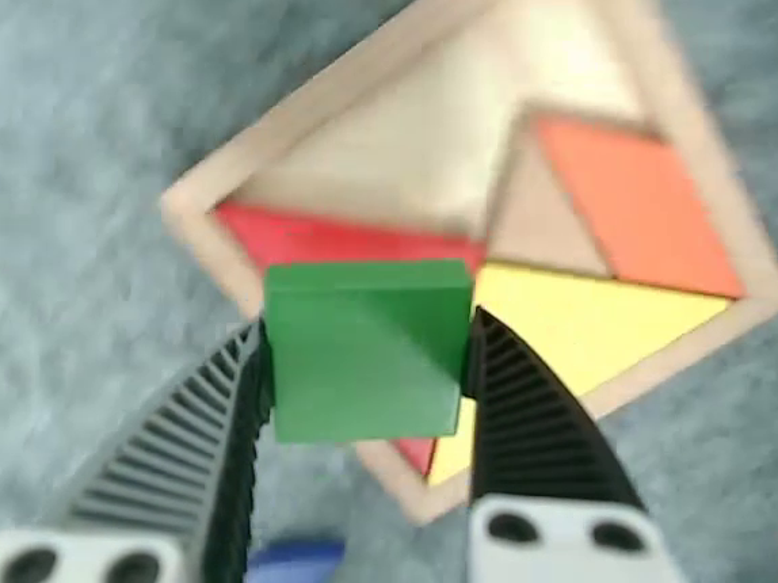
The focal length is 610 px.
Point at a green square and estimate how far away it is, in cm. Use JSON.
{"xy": [366, 335], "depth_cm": 11.9}
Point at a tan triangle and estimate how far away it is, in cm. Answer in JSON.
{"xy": [538, 229], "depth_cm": 15.7}
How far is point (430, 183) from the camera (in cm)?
16.1
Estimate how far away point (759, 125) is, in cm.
15.8
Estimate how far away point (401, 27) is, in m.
0.142
